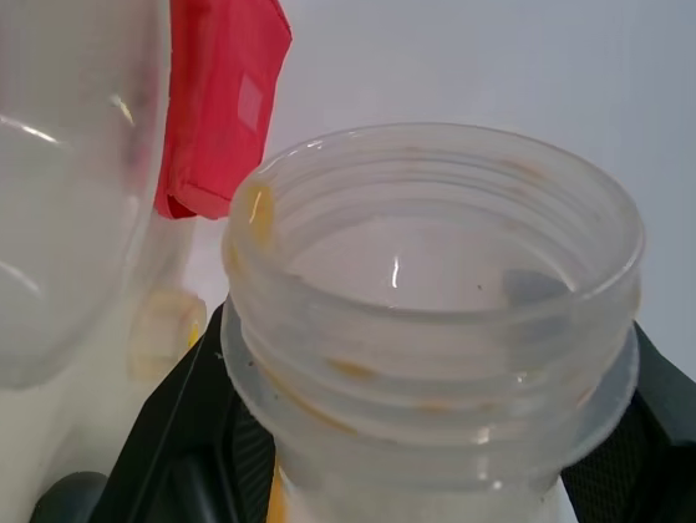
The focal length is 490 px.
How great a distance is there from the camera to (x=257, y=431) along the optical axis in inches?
2.72

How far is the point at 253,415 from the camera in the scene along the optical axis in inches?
2.67

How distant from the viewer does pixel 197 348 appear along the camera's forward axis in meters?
0.071

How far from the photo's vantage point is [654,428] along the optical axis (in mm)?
63

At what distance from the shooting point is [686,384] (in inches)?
2.61

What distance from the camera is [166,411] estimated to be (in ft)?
0.211

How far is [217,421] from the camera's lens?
63 millimetres
